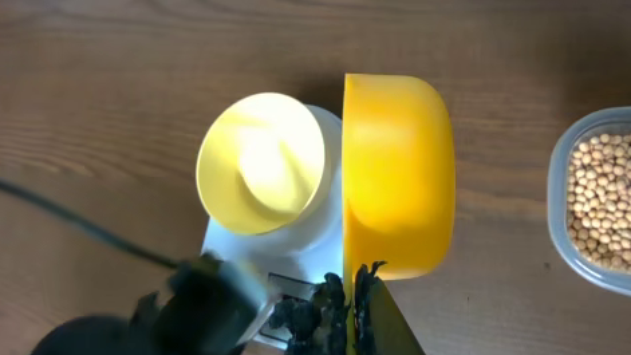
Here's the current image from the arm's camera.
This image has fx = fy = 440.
What is the true 3D distance from the surface at [64, 20] to the surface at [26, 145]? A rough figure will do. Reply in plain English.
It comes to 192 mm.
Let me know the depth of the surface at [611, 190]. A rough figure will do. Reply in plain English.
The surface at [611, 190] sits about 282 mm away.
Check which of the surface at [26, 145] and the surface at [421, 330] is farther from the camera. Reply in plain English.
The surface at [26, 145] sits farther back.
The surface at [157, 71] or the surface at [64, 20]: which one is nearer the camera? Reply in plain English.
I'd say the surface at [157, 71].
Checking: how far is the surface at [499, 64] from my camera right now? A rough figure will do. Reply in plain English.
380 mm or so.
Give me the range from the camera to the surface at [544, 241]. A rough figure will do. Reply in plain English.
The camera is 336 mm from the surface at [544, 241].
